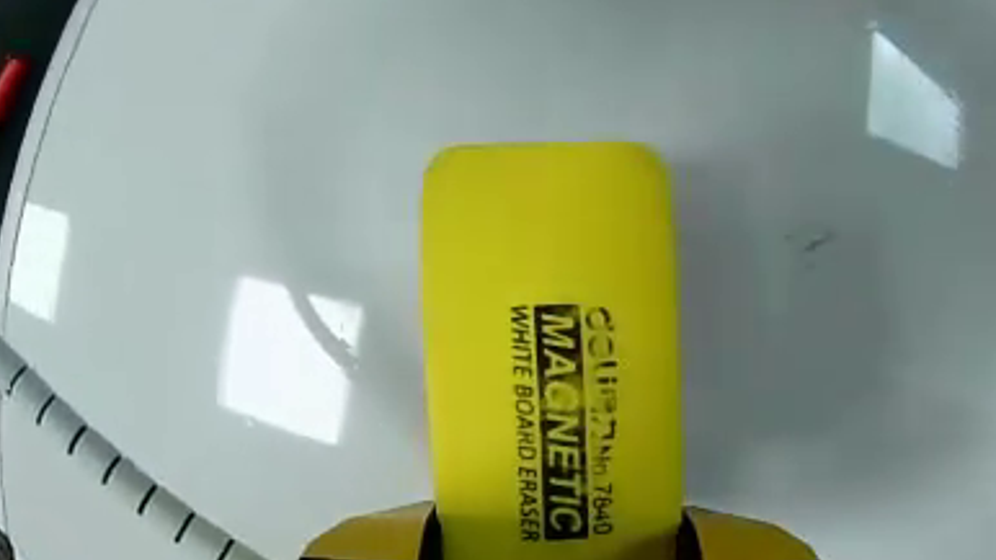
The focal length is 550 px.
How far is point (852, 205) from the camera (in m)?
0.175
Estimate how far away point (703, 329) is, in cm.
17.1
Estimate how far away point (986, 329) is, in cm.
17.6
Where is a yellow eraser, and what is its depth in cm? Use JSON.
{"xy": [550, 290], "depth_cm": 9.3}
